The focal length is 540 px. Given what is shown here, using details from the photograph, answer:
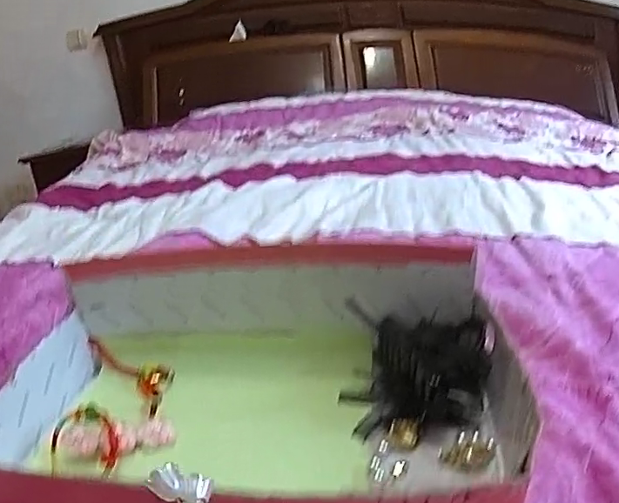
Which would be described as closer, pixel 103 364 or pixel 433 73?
pixel 103 364

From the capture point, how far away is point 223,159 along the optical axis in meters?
1.157

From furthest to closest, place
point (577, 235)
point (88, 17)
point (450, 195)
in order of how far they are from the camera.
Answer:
point (88, 17)
point (450, 195)
point (577, 235)

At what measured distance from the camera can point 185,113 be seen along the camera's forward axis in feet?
6.300

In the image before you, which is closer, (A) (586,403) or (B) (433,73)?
(A) (586,403)

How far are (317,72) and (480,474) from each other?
5.807 ft

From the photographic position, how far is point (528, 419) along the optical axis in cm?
22.6

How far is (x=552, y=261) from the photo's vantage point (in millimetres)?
484

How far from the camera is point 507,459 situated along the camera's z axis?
0.789ft

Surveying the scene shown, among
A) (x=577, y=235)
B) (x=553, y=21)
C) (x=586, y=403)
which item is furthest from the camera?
(x=553, y=21)

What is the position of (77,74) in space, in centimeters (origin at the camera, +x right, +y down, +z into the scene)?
(-90.7, -80.2, 204.2)

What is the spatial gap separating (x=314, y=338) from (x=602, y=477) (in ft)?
0.649

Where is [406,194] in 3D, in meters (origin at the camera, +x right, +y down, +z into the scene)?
(0.135, -0.083, 0.736)

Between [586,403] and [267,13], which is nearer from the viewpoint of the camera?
[586,403]

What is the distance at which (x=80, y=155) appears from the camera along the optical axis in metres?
1.792

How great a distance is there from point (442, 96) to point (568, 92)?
55.9 centimetres

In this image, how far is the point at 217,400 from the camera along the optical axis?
1.033ft

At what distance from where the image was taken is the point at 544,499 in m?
0.221

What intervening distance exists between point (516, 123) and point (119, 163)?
1036 mm

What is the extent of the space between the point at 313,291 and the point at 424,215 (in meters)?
0.354

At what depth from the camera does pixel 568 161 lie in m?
1.021

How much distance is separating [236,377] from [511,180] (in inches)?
25.34

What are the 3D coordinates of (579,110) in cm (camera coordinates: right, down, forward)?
(98.9, -56.2, 172.6)
